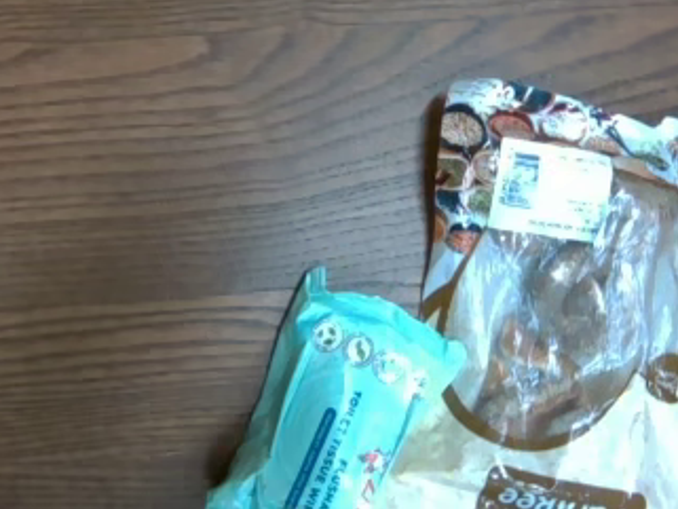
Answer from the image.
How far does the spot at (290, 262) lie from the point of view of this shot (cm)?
Approximately 32cm

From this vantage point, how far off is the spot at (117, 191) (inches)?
Approximately 12in

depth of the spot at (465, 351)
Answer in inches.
Approximately 12in

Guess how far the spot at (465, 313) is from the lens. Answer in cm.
Approximately 31cm

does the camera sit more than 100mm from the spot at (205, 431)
Yes

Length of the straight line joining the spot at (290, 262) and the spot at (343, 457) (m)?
Approximately 0.09m

